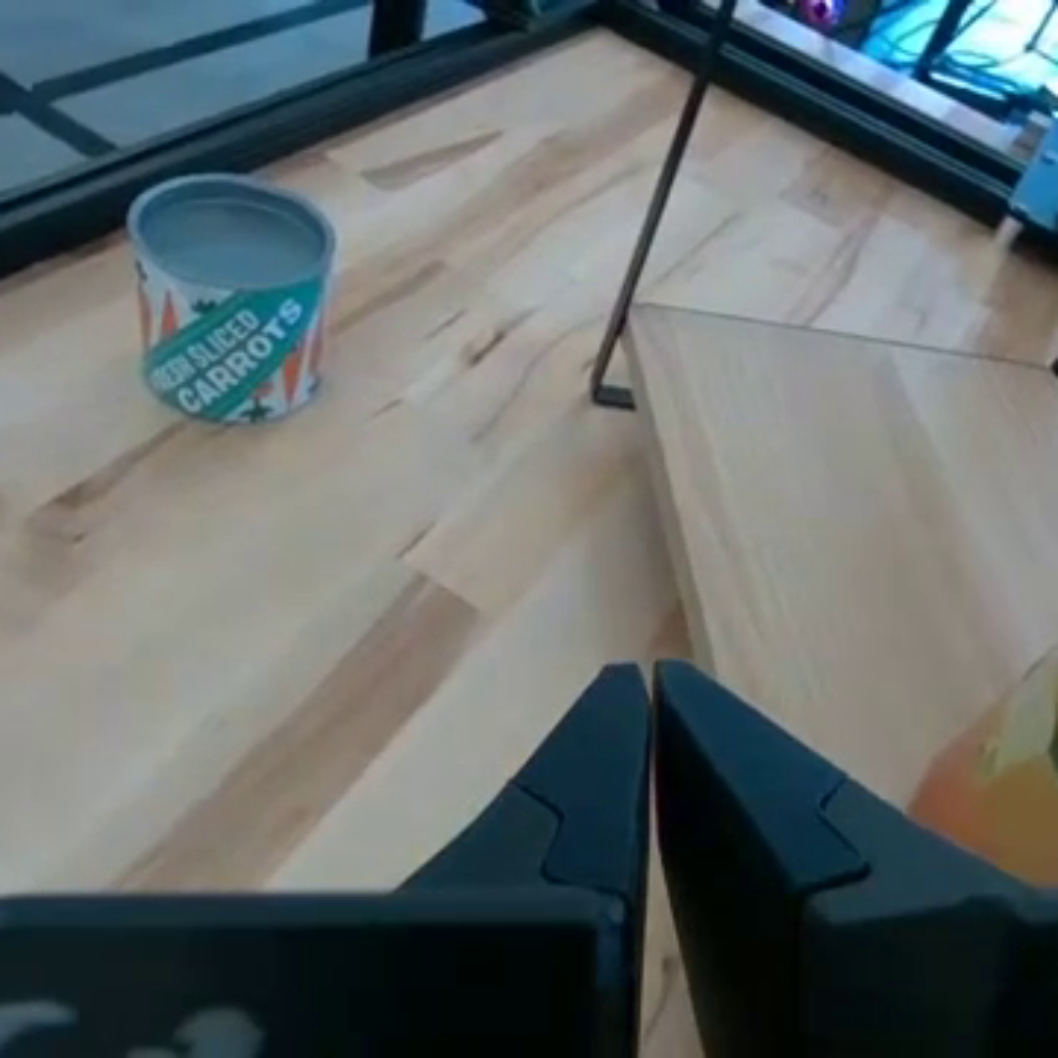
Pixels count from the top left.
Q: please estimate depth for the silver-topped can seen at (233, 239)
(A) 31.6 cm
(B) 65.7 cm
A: A
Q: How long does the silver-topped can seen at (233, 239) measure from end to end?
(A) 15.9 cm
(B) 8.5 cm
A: B
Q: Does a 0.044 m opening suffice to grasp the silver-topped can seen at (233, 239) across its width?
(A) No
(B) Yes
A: A
